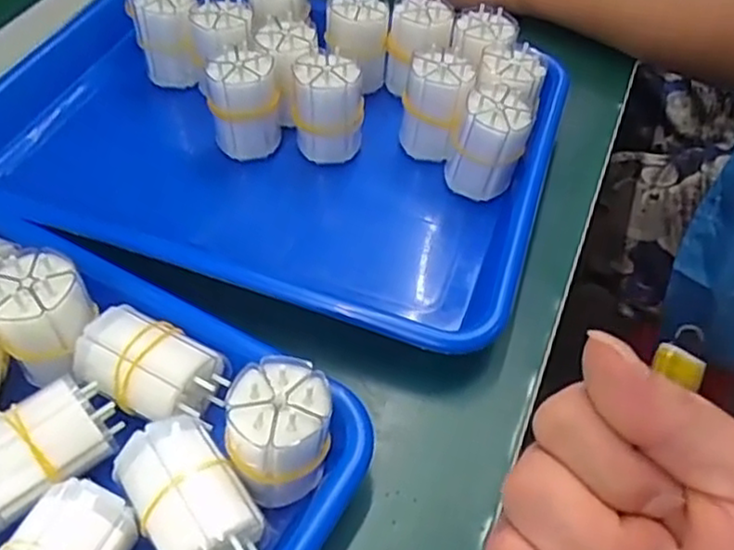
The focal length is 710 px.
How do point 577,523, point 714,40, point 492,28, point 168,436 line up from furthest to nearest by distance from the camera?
point 714,40 > point 492,28 > point 168,436 > point 577,523

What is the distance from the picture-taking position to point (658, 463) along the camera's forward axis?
0.651 feet

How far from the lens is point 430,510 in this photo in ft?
1.006

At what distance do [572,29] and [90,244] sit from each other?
377 millimetres

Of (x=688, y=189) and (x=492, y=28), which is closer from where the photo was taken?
(x=492, y=28)

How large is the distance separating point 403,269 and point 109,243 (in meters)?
0.151

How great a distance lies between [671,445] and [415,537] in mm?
137

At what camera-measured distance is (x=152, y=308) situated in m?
0.332

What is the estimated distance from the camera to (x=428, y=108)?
40.2 cm

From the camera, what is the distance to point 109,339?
1.018 feet

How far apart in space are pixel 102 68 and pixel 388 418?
0.327m

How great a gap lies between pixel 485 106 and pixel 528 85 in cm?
3.6

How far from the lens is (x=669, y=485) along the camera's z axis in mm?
199

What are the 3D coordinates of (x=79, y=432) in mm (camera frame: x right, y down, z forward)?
(-114, 63, 287)

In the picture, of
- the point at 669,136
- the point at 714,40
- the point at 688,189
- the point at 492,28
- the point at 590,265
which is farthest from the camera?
the point at 669,136

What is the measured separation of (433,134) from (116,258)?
0.193m

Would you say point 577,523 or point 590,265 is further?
point 590,265

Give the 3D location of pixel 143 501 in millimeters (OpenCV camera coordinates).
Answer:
(-85, 86, 274)

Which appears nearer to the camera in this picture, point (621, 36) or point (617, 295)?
point (621, 36)

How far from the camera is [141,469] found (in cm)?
27.7

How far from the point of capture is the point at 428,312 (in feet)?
1.199

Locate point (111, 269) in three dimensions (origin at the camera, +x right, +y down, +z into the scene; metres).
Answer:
(-0.124, -0.003, 0.348)

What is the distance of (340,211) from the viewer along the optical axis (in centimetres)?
41.7
